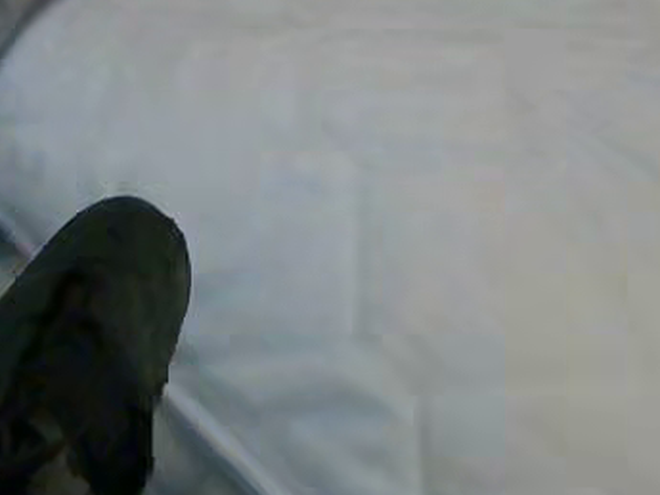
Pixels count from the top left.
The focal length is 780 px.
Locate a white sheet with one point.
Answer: x=498, y=106
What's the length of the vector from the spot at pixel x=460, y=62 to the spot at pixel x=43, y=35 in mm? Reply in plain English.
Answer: My estimate is 249 millimeters.
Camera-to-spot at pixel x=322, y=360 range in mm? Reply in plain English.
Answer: About 335 millimeters from the camera.
